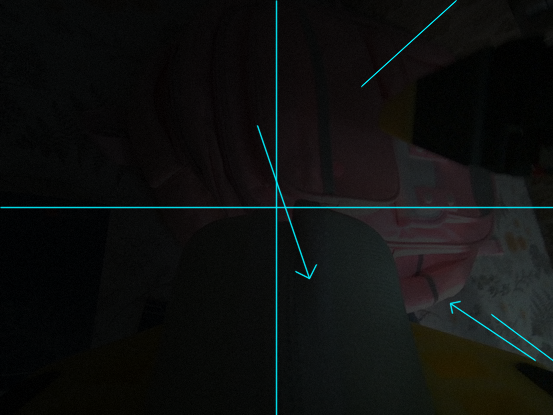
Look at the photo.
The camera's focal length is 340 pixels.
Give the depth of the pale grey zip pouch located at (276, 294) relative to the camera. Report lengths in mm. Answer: about 64 mm
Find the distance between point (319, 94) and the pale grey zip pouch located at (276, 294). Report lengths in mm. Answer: about 258 mm
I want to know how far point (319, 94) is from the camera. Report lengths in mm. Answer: about 293 mm
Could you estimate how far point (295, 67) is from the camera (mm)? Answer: about 299 mm
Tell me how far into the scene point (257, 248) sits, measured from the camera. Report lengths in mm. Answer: about 72 mm
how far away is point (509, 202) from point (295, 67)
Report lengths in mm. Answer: about 590 mm
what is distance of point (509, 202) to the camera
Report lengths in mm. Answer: about 668 mm
